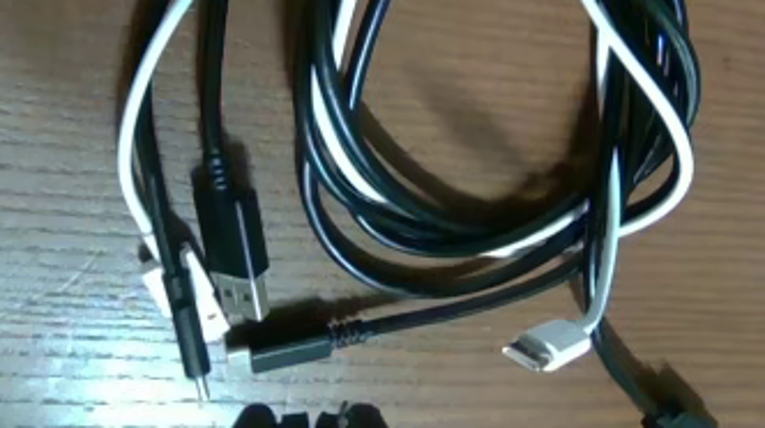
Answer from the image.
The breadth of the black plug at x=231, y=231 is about 14 mm.
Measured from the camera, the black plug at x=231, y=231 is 175 mm away.
